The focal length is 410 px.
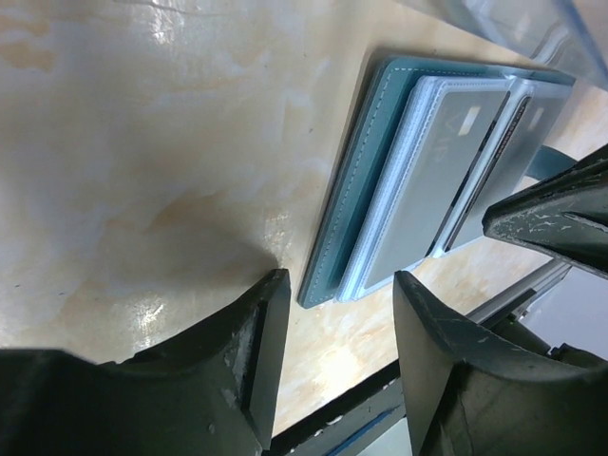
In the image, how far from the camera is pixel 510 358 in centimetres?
6.9

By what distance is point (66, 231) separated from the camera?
93mm

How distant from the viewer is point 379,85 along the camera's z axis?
11.6 cm

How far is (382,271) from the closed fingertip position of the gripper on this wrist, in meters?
0.032

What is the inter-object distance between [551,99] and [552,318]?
27.39 inches

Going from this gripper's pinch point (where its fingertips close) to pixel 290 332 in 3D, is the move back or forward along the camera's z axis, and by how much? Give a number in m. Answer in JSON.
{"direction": "forward", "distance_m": 0.035}

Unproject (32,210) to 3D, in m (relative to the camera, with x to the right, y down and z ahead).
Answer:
(-0.054, -0.004, 0.086)

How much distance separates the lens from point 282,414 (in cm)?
23.5

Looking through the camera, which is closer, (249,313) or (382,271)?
(249,313)

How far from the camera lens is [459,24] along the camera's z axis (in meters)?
0.131

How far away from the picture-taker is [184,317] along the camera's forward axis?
13.4 cm

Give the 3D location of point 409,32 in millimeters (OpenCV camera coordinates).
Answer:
(32, -58, 120)

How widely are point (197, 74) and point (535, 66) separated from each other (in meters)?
0.164

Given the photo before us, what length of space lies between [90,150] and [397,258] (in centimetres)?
12.6

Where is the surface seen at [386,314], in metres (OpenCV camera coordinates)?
(0.050, 0.053, 0.246)

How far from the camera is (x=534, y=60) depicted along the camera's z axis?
0.579 feet

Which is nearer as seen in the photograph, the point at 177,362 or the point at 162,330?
the point at 177,362

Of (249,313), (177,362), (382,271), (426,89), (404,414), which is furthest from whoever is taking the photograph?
(404,414)

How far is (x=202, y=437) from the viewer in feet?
0.205

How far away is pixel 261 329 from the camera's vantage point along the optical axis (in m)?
0.100

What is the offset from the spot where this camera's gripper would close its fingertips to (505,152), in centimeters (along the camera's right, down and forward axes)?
(8.3, -5.5, 3.7)

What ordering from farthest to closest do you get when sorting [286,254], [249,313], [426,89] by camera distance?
[286,254]
[426,89]
[249,313]

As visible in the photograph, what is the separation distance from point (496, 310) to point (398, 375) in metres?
0.162

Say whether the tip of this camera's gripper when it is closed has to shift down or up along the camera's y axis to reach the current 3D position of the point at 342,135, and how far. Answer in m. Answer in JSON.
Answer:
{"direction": "up", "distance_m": 0.048}

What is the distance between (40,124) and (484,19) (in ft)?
0.449

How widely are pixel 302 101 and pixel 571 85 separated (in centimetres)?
16.6

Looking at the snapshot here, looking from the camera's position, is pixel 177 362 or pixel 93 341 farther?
pixel 93 341
